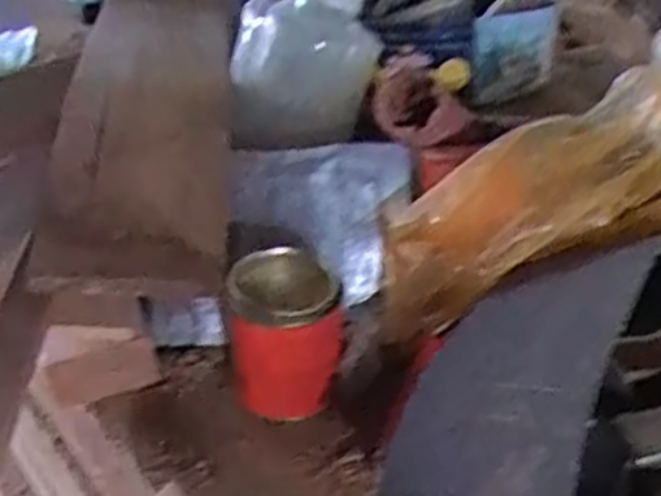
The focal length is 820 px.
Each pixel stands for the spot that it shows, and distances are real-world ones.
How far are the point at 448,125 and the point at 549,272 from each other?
0.13m

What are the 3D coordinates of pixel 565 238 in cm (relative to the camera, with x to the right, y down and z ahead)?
(15.1, -0.6, 52.4)

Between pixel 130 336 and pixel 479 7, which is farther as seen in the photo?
pixel 479 7

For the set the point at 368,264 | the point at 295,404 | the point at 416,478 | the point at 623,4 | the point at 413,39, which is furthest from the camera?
the point at 623,4

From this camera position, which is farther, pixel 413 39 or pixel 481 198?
pixel 413 39

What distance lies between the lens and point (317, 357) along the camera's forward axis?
49.6 centimetres

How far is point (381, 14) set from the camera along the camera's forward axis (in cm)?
81.7

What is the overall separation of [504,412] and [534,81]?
43.7 centimetres

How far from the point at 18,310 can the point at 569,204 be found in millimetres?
347

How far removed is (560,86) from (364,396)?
503 millimetres

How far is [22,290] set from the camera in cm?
49.3

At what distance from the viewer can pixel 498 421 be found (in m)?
0.41

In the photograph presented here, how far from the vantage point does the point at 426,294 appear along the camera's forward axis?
537 mm

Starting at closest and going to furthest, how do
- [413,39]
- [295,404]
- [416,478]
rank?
1. [416,478]
2. [295,404]
3. [413,39]

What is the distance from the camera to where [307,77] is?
0.65 meters

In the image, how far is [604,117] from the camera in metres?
0.56

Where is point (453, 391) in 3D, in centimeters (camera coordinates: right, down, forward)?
(6.5, 7.6, 43.4)

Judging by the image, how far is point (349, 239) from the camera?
569mm

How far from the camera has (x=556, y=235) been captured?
523mm

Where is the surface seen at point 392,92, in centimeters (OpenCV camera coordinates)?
(4.3, -10.7, 56.7)

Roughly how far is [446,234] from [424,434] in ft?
0.49

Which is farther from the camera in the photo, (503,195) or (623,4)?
(623,4)

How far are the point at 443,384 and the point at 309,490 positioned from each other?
0.10 metres
